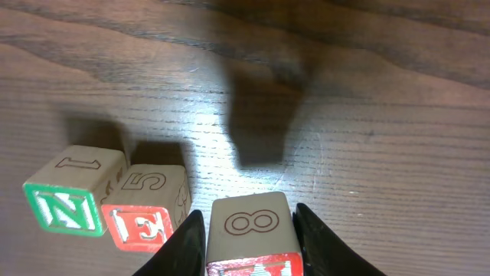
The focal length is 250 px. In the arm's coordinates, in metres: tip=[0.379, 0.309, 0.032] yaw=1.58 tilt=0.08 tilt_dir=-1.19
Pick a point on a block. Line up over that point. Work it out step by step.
Block: pixel (253, 241)
Spot straight below the gripper: (242, 228)
Gap right in the image ~ 0.004 m
Gap up in the image ~ 0.007 m (measured in the arm's xy plane; from this camera angle, the point appears below the landing spot)
Image right, in the arm's axes = (cos(yaw), sin(yaw)) = (cos(1.58), sin(1.58)) = (-0.009, 1.000)
Image up, in the arm's axes = (-sin(yaw), cos(yaw)) = (-1.000, -0.009)
Move = gap right * image right + gap up * image up = 0.004 * (-0.009, 1.000) + 0.007 * (-1.000, -0.009) = (-0.007, 0.004) m
New position = tip + move = (0.379, 0.309) + (-0.007, 0.004) = (0.372, 0.313) m
Length of the move = sqrt((-0.007)**2 + 0.004**2) = 0.008 m
Already lined up (within 0.02 m)? 0.008 < 0.02, so yes
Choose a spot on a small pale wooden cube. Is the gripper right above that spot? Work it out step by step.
Small pale wooden cube: pixel (147, 207)
Spot straight below the gripper: (242, 228)
Gap right in the image ~ -0.042 m
Gap up in the image ~ -0.002 m
Image right, in the arm's axes = (cos(yaw), sin(yaw)) = (cos(1.58), sin(1.58)) = (-0.009, 1.000)
Image up, in the arm's axes = (-sin(yaw), cos(yaw)) = (-1.000, -0.009)
Move = gap right * image right + gap up * image up = -0.042 * (-0.009, 1.000) + (-0.002) * (-1.000, -0.009) = (0.002, -0.042) m
New position = tip + move = (0.379, 0.309) + (0.002, -0.042) = (0.381, 0.267) m
Length of the move = sqrt(0.002**2 + (-0.042)**2) = 0.042 m
Lined up (within 0.02 m)? 0.042 >= 0.02, so no
